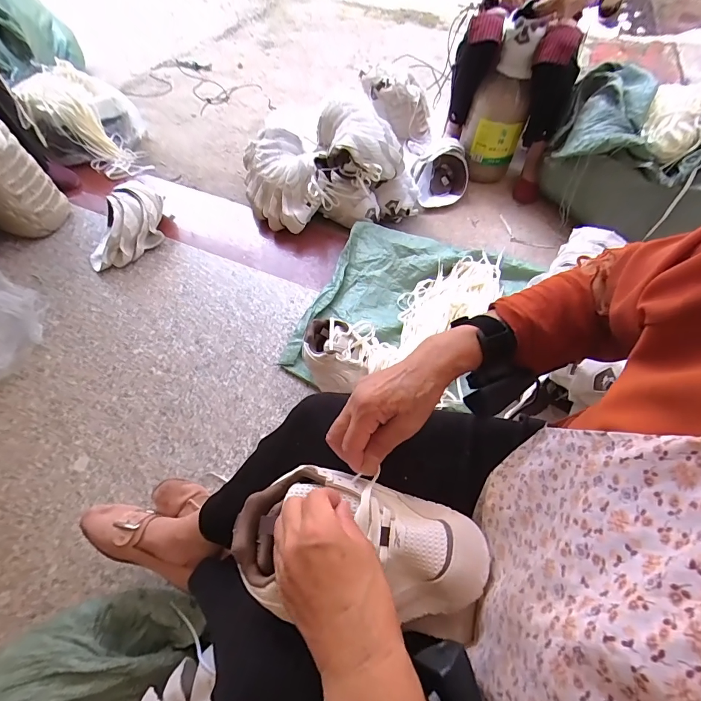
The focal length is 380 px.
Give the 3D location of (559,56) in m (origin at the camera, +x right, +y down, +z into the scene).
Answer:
(0.616, -0.868, 1.124)

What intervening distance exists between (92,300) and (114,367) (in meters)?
0.25

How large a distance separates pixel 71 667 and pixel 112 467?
35.9 centimetres

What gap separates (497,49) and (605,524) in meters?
1.41

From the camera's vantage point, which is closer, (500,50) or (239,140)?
(500,50)

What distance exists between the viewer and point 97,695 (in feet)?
1.76

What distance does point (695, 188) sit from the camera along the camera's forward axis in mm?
1003

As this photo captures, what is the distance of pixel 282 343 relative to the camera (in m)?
0.96

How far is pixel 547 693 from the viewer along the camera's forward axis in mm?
199

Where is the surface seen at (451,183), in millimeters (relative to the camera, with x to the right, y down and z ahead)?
(385, -635, 1446)

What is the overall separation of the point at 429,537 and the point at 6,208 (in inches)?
54.43

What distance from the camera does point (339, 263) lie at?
1.08 metres

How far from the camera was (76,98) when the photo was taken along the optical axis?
1279mm

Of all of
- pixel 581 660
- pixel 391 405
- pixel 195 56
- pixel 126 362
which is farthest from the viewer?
pixel 195 56

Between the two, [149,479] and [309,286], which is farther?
[309,286]

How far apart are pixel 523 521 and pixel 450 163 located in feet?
4.46

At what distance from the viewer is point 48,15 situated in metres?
1.61

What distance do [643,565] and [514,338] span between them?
20.7 cm

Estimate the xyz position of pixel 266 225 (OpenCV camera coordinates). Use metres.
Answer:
(-0.255, -0.379, 1.154)

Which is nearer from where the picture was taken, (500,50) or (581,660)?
(581,660)

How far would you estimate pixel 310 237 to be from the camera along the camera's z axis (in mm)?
1177

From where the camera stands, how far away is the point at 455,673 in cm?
24.3

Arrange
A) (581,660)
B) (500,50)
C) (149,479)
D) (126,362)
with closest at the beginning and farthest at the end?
(581,660)
(149,479)
(126,362)
(500,50)
